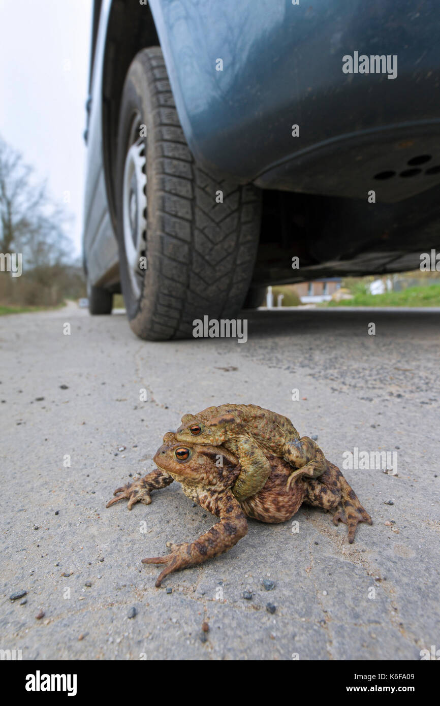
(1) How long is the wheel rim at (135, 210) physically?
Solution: 41.3 centimeters.
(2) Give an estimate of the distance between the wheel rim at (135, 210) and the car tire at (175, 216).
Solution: 23.5 centimeters.
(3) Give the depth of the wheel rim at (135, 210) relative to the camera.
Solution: 108.2 centimeters.
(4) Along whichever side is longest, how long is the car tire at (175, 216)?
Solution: 57.0 centimeters.
